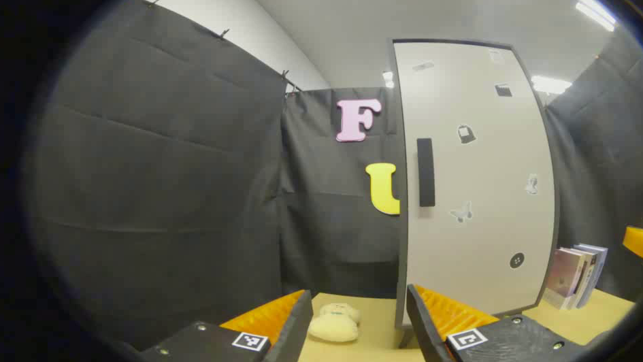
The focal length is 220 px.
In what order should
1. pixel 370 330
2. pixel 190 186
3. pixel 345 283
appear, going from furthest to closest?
pixel 345 283 → pixel 190 186 → pixel 370 330

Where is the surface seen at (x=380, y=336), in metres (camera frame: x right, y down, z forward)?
(0.160, 0.564, 0.504)

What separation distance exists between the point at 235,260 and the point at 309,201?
21.32 inches

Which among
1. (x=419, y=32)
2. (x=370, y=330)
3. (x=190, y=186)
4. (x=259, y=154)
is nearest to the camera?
(x=370, y=330)

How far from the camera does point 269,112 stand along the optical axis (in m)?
1.353

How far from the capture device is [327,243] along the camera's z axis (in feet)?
3.671

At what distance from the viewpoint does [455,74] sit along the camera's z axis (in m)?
0.440

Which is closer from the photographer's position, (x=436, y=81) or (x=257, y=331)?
(x=257, y=331)

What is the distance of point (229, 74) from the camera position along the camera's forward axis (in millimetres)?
1051

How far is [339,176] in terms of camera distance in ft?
4.120

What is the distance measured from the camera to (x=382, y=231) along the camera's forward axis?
1.071 m

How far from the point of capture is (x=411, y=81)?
48.0 centimetres

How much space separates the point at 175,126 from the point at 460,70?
42.40 inches

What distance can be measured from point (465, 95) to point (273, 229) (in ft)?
3.709

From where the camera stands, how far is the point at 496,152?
385 millimetres

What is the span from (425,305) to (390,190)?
3.668ft

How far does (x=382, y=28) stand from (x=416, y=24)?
17.30 inches

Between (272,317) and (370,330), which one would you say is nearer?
(272,317)

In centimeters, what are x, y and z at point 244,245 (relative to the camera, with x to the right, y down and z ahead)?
(-38.9, 36.2, 99.1)

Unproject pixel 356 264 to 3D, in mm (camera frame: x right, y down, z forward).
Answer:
(169, 495, 1047)

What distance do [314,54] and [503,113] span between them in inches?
124.72

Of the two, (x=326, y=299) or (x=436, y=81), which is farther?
(x=326, y=299)

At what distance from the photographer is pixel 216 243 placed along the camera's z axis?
86.5 cm
